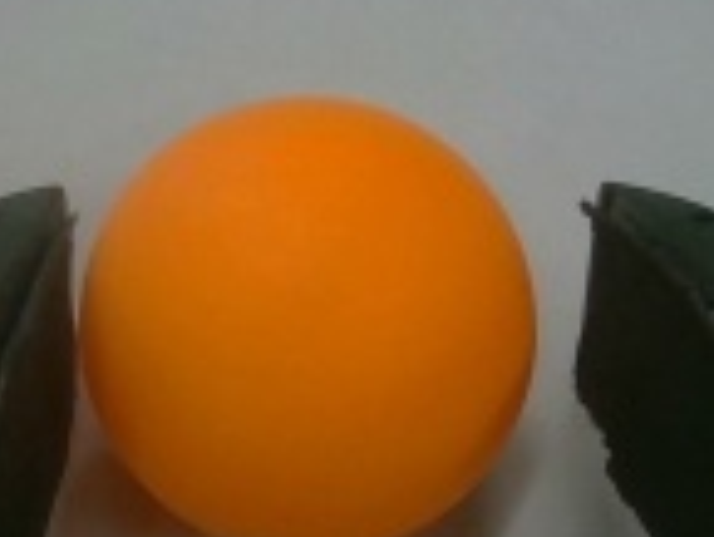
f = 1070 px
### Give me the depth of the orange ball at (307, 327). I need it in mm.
71mm.

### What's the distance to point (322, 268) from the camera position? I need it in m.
0.071m, roughly.

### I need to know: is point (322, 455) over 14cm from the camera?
no

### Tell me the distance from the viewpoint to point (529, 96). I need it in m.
0.144m, roughly.

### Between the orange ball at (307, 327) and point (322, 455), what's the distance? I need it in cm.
Somewhere around 0.9cm.

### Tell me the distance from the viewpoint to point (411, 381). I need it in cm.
Point (411, 381) sits about 7.3cm away.

